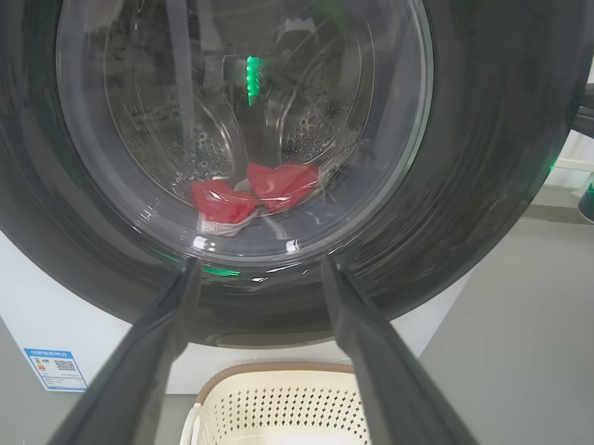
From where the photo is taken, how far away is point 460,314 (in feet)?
2.471

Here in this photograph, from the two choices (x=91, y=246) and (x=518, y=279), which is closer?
(x=91, y=246)

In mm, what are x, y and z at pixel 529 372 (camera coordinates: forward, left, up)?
(641, -464, -301)

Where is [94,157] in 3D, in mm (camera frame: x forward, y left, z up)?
(261, 189, 61)

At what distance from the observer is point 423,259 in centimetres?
30.7

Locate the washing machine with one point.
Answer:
(8, 296)

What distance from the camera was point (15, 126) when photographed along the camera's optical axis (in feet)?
0.677

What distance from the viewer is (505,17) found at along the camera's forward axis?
0.671 feet

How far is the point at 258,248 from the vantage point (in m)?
0.343

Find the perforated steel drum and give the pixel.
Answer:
[193, 148]

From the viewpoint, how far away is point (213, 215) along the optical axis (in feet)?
1.142

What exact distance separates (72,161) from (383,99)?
0.285 meters

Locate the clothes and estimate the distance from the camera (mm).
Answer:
(252, 198), 360 mm

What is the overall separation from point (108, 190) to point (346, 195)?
242 mm

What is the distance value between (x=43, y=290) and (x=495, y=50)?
0.486 metres

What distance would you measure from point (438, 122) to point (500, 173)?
0.066 meters

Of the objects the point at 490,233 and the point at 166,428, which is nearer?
the point at 490,233

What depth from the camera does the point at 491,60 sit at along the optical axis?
220mm

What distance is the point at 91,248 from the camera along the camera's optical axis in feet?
0.880

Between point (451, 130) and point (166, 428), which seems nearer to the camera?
point (451, 130)
